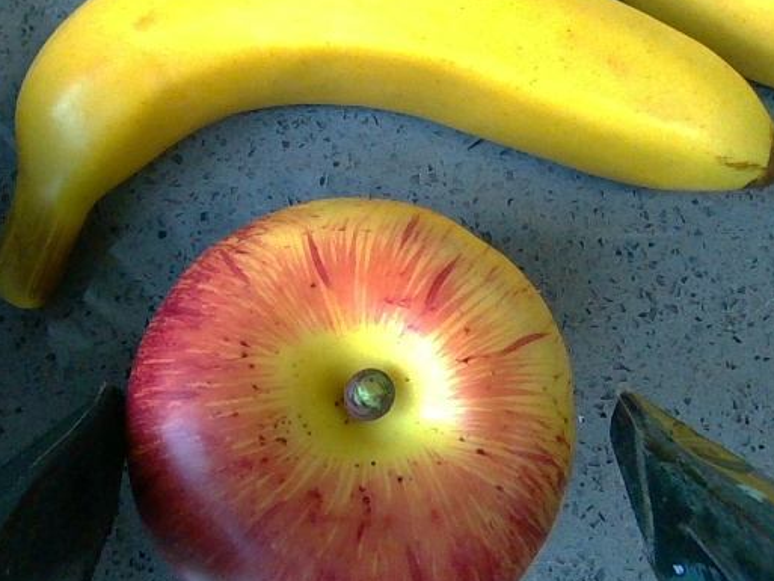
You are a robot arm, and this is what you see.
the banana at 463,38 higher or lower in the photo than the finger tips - higher
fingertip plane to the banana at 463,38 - 6 centimeters
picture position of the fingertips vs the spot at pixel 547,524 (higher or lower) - higher
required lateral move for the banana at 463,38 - right
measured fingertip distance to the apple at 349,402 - 2 centimeters
